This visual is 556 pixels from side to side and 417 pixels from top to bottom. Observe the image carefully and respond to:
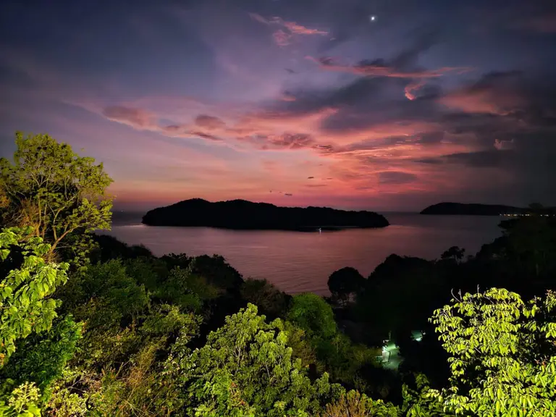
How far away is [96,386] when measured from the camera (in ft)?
21.7

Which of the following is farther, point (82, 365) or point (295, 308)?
point (295, 308)

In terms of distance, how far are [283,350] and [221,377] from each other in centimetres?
205

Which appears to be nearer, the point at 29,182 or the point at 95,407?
the point at 95,407

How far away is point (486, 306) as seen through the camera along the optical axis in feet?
18.8

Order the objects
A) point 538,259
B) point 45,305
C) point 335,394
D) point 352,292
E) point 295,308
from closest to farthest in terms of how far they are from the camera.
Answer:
1. point 45,305
2. point 335,394
3. point 295,308
4. point 538,259
5. point 352,292

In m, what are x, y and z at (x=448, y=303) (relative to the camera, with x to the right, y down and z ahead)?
(16.27, 9.08, 29.55)

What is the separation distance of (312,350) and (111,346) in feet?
46.1

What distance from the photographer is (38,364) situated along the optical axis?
4922 mm

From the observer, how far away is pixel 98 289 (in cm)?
1509

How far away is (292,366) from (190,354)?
303cm

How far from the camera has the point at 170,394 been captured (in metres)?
7.89

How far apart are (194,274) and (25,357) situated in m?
31.5

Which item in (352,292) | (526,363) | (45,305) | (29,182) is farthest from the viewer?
(352,292)

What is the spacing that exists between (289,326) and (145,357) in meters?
10.6

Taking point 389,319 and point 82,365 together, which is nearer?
point 82,365

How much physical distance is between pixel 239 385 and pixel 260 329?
161 cm

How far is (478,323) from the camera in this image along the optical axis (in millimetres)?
5938

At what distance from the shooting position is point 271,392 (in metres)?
8.22

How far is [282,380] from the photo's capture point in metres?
8.57

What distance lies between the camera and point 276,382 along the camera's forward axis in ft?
28.3

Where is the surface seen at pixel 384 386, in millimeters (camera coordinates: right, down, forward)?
(7182, 12084, 20969)

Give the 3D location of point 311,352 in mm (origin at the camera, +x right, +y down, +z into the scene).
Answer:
(2091, 8971, 19234)
